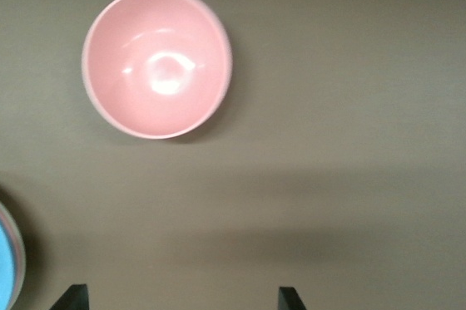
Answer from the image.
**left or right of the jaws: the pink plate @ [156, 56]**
Left

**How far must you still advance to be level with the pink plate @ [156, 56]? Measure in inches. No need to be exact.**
8 in

